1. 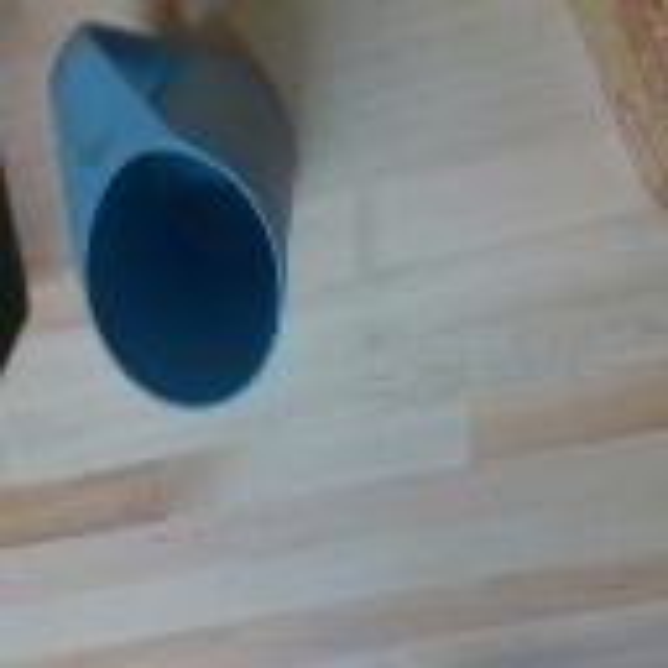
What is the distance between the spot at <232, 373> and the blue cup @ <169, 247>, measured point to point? approx. 83 mm
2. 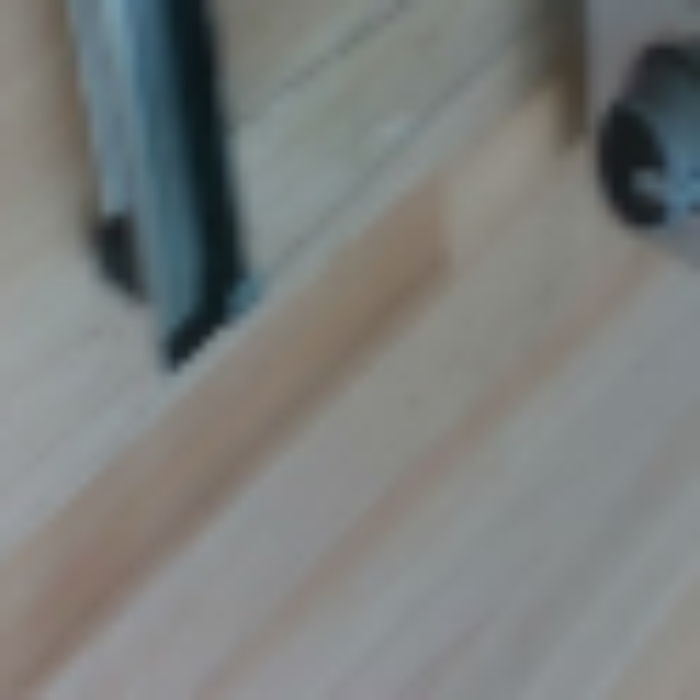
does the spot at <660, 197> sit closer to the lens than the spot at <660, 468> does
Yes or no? yes
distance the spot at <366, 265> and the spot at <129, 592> approx. 106 mm
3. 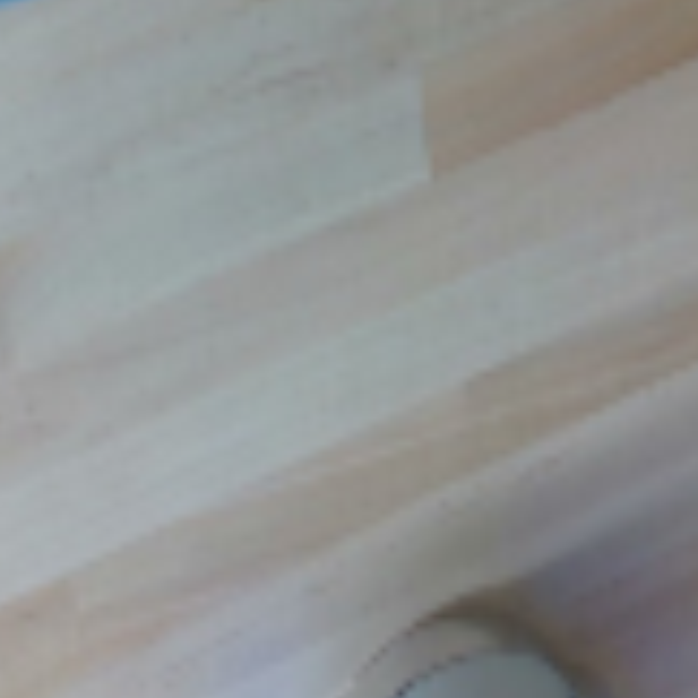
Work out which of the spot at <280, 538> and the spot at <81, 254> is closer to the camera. the spot at <81, 254>
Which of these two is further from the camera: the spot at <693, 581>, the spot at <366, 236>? the spot at <693, 581>
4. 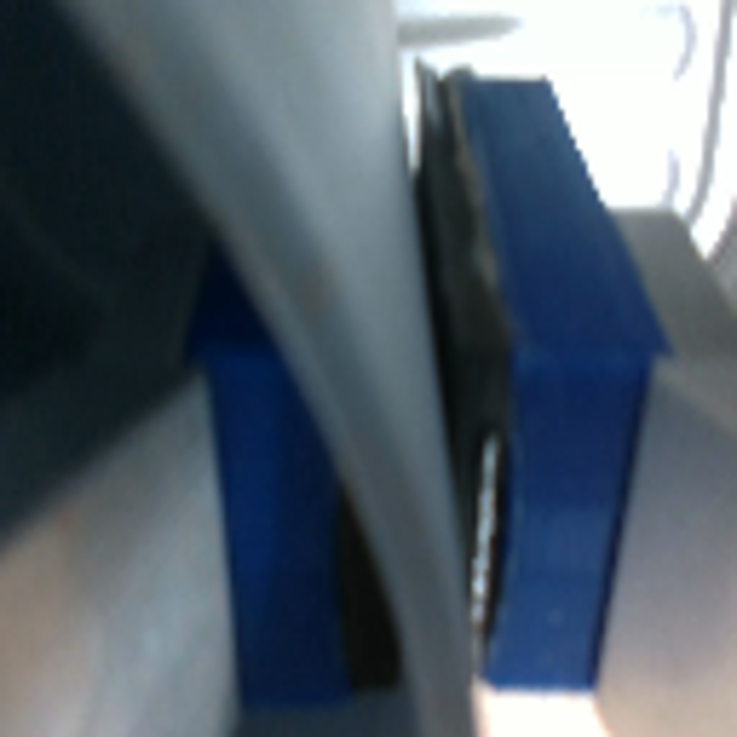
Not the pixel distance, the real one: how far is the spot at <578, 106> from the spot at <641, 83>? approx. 22 mm
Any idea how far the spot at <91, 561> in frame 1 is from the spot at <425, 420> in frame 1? approx. 230 mm
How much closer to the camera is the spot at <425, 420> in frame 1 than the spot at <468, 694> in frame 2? 134 mm
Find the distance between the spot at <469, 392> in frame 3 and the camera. approx. 451 mm
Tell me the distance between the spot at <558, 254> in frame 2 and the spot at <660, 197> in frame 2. approx. 80 mm
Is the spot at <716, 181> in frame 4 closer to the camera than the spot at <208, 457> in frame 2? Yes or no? yes
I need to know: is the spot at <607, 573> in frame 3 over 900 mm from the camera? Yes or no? no
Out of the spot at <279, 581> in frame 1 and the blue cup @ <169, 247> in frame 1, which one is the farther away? the spot at <279, 581> in frame 1
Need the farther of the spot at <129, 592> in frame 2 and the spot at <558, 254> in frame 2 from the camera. the spot at <558, 254> in frame 2
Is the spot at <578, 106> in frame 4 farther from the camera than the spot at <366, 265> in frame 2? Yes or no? no
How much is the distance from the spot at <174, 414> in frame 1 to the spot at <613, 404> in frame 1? approx. 262 mm
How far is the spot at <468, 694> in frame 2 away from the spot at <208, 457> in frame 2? approx. 156 mm
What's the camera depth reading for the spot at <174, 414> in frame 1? approx. 387 mm
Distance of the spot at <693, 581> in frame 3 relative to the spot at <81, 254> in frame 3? approx. 318 mm
